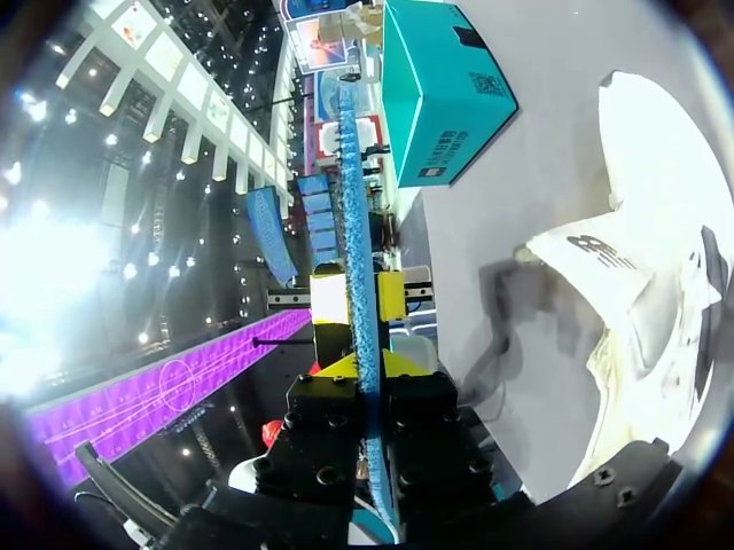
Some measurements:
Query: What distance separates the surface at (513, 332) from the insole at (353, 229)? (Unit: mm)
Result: Around 393 mm
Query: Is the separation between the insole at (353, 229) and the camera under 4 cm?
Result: No
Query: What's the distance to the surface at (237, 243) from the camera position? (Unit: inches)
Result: Around 266.9 in
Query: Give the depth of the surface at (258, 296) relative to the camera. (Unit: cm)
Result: Around 768.8 cm
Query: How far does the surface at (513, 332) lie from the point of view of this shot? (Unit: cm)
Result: Around 35.5 cm
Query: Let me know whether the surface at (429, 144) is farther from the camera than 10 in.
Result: Yes
